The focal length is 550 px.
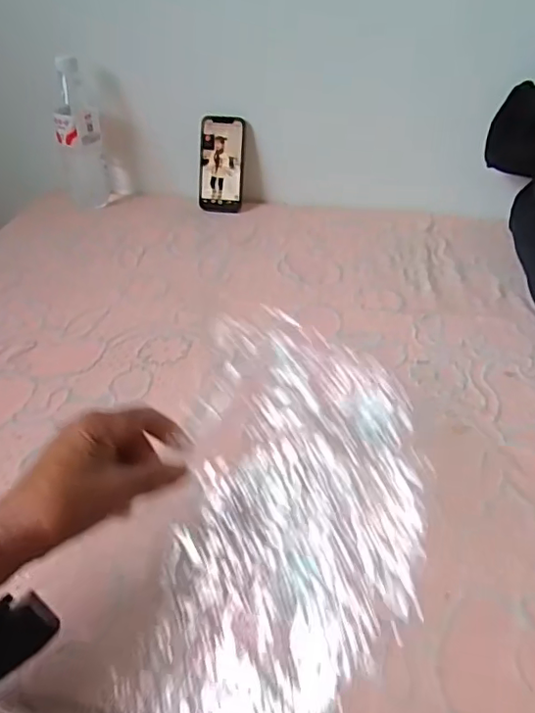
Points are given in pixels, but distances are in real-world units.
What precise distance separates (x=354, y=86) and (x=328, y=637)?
0.970 m

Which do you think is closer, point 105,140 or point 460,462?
point 460,462

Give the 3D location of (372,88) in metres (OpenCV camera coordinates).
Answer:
(0.196, -0.499, 1.020)

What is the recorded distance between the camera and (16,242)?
2.638 feet

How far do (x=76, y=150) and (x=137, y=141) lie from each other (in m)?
0.117

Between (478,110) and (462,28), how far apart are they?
134 mm

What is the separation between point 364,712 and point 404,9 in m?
1.043

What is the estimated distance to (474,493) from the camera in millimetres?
466

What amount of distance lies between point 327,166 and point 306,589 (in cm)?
91.0

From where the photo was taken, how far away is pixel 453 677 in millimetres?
349

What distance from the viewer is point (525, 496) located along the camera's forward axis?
0.463 metres

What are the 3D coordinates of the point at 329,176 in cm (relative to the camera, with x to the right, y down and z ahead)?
(12.4, -35.9, 109.3)

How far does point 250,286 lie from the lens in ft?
2.371

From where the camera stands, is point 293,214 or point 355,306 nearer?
point 355,306

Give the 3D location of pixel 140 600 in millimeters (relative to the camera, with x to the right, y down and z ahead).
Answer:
(-87, 168, 377)

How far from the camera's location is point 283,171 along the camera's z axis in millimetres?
1096

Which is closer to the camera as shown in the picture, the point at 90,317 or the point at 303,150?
the point at 90,317

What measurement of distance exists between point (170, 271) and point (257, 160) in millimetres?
282

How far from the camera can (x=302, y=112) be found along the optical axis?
104.4 centimetres

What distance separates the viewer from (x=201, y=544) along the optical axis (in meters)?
0.365

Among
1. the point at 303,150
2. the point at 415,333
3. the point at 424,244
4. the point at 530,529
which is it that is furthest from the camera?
the point at 303,150

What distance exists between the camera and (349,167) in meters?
1.076

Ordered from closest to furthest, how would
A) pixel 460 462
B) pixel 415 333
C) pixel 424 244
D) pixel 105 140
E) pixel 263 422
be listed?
pixel 263 422
pixel 460 462
pixel 415 333
pixel 424 244
pixel 105 140
